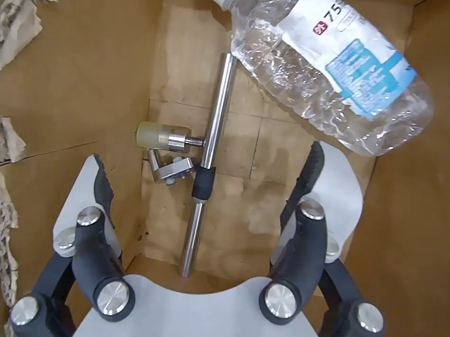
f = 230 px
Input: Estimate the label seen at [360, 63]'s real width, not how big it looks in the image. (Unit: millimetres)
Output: Looks like 41 millimeters.
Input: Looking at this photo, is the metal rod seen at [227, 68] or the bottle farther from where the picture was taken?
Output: The metal rod is deeper.
